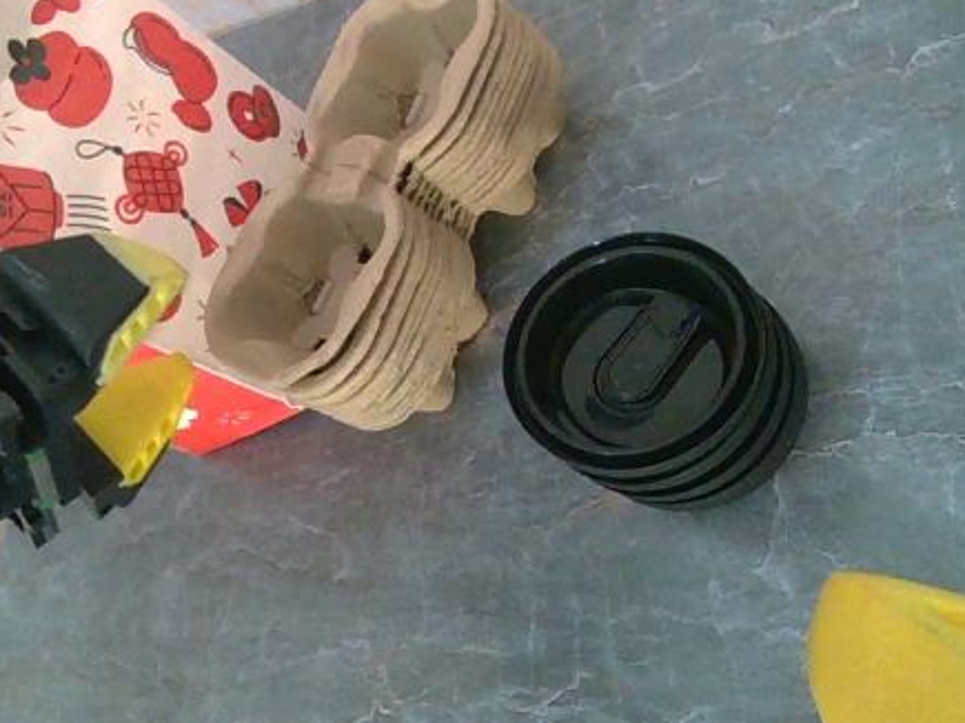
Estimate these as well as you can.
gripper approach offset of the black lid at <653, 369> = 19 cm.
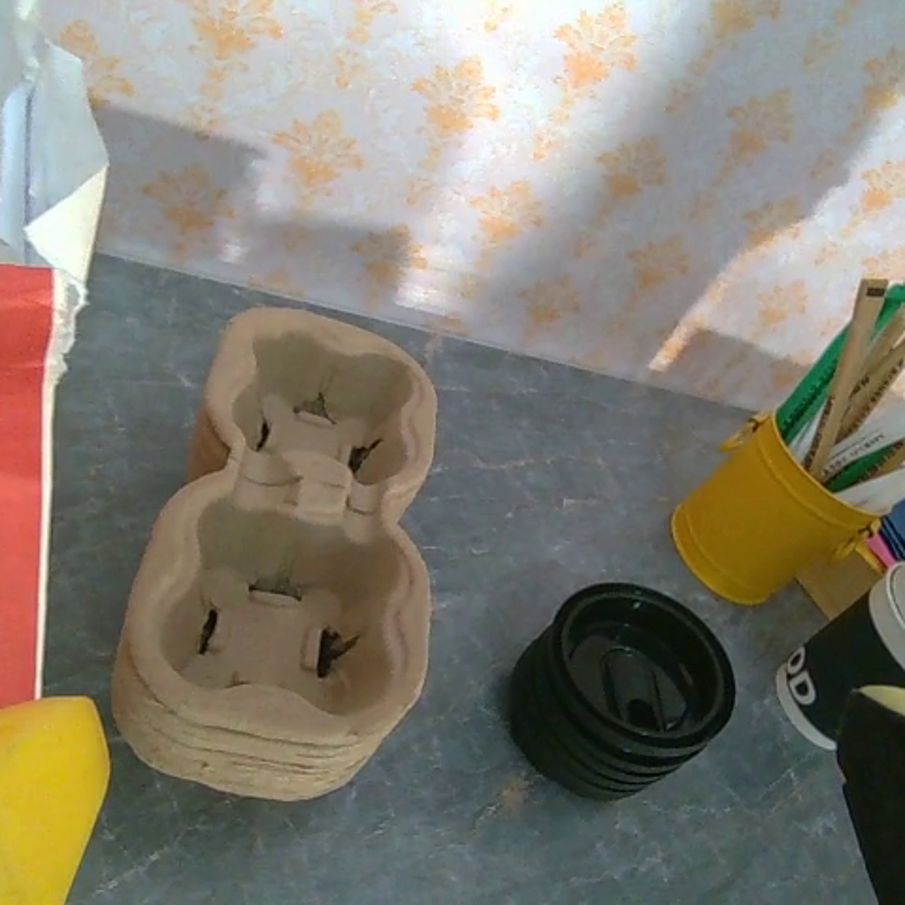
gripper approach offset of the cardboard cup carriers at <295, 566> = 19 cm.
